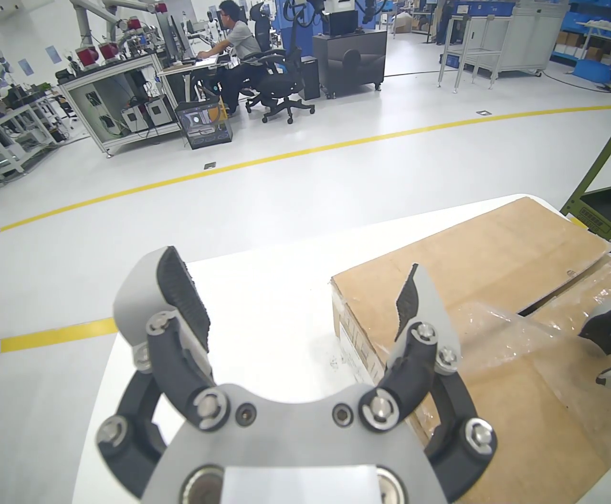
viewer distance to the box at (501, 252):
0.25 meters
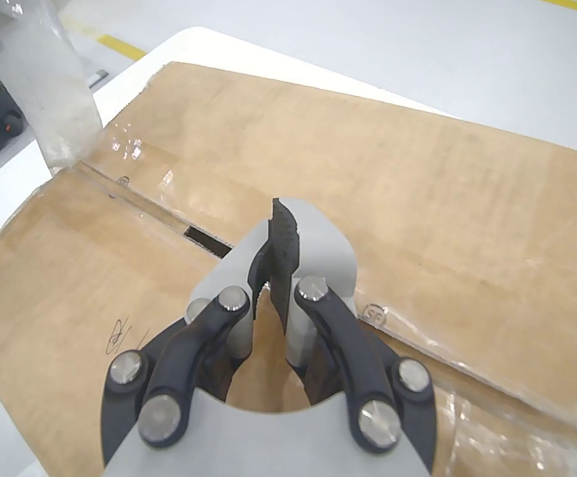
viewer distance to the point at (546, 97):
1.09 meters
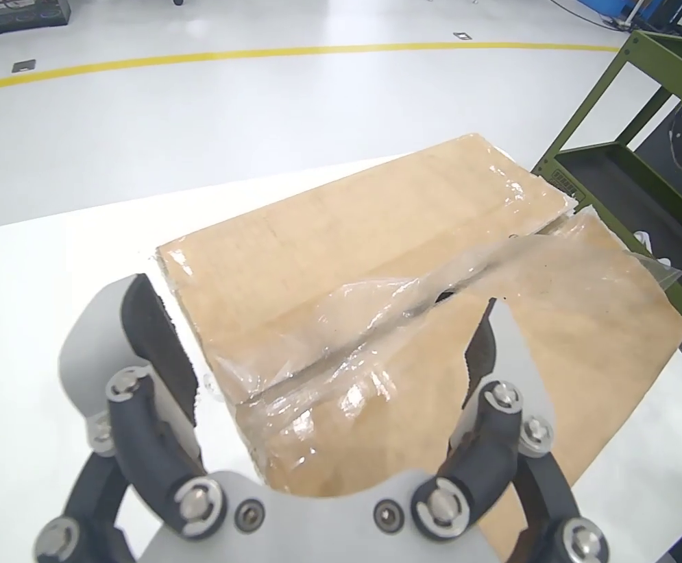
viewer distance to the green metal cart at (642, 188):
1.00 meters
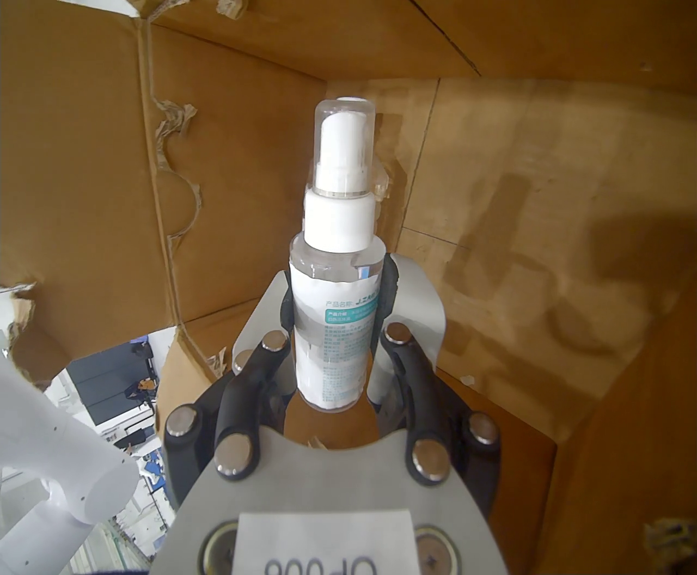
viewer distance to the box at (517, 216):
0.16 meters
